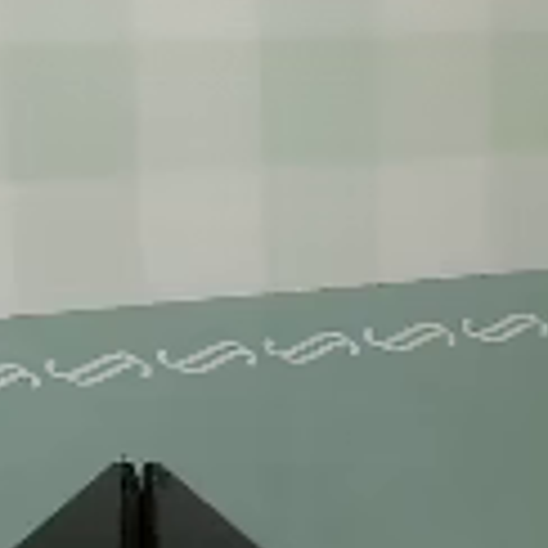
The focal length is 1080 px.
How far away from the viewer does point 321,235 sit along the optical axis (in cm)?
34.6

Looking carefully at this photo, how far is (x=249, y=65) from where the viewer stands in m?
0.332

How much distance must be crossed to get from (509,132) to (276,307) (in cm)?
9.7

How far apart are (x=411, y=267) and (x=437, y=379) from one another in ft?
0.129

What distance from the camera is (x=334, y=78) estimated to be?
342 mm

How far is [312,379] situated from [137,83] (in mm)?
109

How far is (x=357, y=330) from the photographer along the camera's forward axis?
1.160 ft

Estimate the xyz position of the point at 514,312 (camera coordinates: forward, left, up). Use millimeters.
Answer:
(373, -80, -13)

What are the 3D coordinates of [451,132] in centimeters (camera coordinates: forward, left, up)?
(35.8, -5.6, 4.5)

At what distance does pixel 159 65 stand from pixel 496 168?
0.386 feet

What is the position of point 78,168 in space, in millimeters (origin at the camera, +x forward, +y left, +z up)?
(317, 58, 31)

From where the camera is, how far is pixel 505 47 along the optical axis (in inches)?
14.23

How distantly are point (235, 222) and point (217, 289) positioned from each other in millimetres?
22

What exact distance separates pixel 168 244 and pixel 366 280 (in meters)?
0.067

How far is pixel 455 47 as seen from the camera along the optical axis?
35.5cm

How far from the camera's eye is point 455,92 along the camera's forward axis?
357mm

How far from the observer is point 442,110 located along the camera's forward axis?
0.356 m

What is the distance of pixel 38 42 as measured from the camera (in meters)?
0.309
